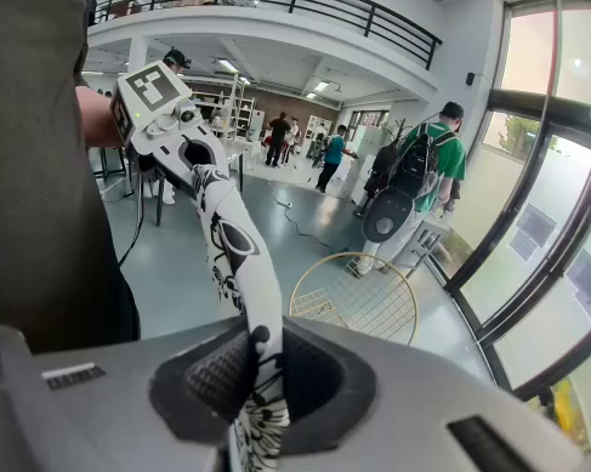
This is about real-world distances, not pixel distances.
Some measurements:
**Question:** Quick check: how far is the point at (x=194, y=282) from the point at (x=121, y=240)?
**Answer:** 83.8 centimeters

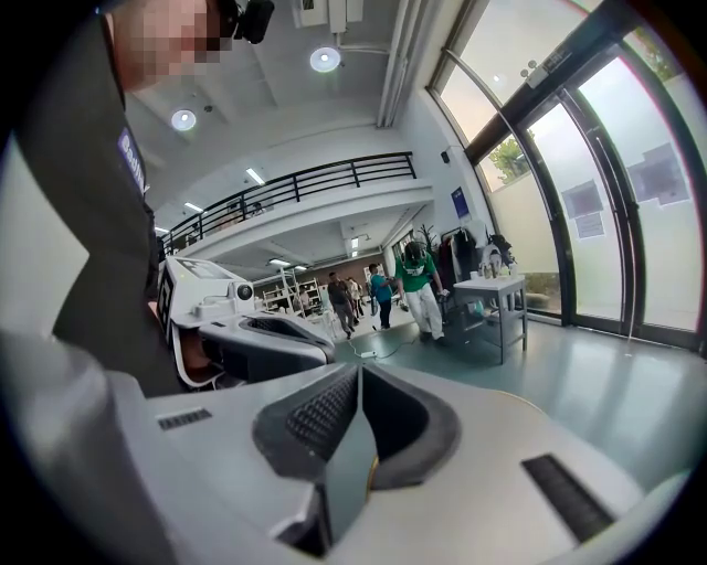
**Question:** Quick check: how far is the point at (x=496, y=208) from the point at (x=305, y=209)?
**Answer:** 317.1 centimeters

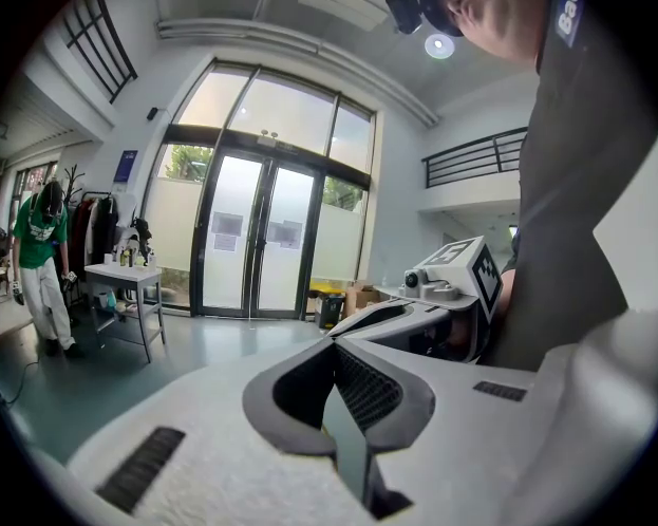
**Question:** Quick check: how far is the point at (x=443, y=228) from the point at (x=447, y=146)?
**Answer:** 191.7 centimeters

